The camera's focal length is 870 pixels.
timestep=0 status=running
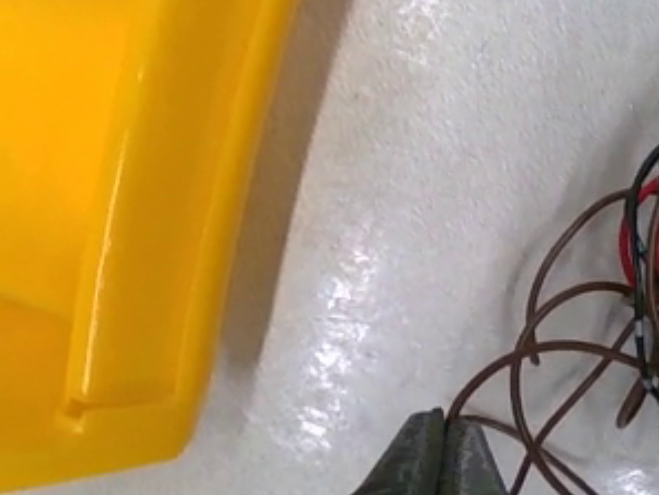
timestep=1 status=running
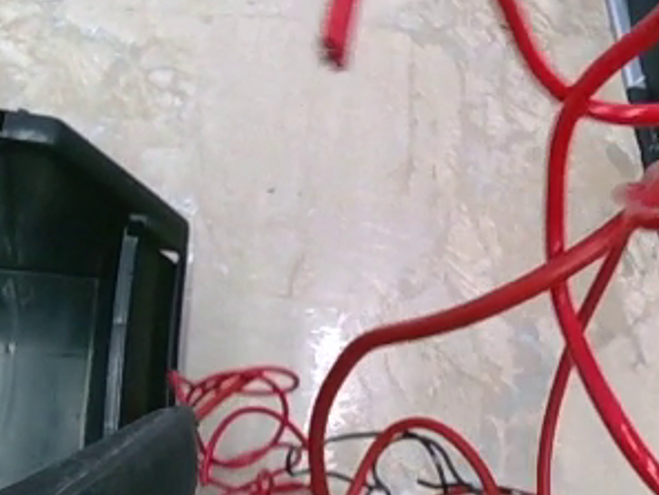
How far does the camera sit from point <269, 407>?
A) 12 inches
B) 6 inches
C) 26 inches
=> A
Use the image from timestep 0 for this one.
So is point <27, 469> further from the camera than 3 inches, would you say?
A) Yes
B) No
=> A
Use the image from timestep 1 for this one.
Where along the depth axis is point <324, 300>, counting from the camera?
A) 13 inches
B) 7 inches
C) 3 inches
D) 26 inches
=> A
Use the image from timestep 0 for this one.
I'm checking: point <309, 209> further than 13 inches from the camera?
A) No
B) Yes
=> A
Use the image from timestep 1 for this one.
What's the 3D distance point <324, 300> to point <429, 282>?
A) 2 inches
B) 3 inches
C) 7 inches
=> A
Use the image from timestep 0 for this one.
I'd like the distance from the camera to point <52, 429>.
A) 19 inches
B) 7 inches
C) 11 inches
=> B
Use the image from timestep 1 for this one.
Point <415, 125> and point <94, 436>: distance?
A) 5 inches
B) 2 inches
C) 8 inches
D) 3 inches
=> C
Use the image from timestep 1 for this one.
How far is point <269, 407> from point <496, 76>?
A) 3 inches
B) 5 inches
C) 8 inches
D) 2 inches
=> C
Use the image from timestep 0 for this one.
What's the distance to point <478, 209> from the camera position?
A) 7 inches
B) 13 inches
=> A
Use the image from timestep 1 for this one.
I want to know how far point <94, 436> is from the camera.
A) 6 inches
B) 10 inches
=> B
